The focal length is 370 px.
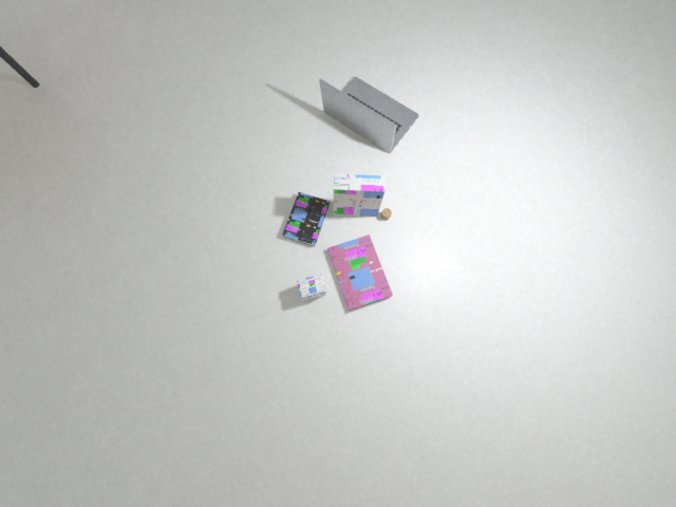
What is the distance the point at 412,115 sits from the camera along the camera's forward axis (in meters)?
1.493

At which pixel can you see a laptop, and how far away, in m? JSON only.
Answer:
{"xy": [367, 117], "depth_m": 1.318}

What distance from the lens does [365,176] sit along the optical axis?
3.898 feet

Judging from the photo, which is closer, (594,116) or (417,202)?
(417,202)

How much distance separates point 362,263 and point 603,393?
2.966ft

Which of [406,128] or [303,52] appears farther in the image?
[303,52]

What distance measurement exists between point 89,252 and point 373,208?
3.388 ft

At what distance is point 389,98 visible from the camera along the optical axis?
151.4 cm

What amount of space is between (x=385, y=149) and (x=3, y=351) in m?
1.507

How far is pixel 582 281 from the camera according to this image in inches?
52.01

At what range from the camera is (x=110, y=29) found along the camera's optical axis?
1605 mm

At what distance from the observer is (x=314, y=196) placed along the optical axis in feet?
4.496

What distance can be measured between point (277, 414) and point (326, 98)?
1.130 m

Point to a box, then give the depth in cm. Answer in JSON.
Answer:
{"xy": [311, 287], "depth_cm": 122.6}

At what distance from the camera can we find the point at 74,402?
1.178 meters

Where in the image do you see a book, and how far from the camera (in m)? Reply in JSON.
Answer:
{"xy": [306, 219], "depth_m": 1.345}

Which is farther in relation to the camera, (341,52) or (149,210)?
(341,52)

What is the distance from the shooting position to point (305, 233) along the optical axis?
1.329m

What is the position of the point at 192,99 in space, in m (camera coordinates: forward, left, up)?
(1.510, 0.598, 0.633)

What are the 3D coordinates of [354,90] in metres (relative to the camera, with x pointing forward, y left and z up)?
(1.523, -0.068, 0.678)
